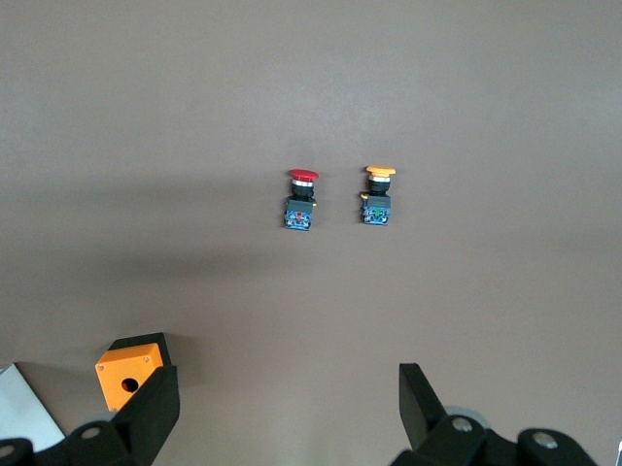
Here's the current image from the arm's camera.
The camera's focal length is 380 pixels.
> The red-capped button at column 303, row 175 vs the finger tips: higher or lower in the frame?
Higher
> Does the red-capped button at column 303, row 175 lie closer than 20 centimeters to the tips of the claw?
No
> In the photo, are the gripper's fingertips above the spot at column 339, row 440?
Yes
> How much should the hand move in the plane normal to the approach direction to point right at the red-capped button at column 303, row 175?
Right by 0.2 centimeters and up by 9.8 centimeters
